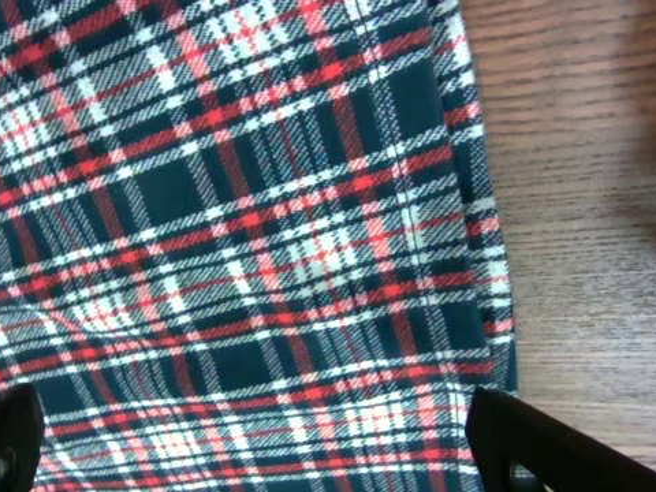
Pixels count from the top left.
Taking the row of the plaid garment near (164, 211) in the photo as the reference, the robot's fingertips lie below it.
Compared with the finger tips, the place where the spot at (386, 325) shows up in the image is higher.
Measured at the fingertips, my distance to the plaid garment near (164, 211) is 8.5 cm.
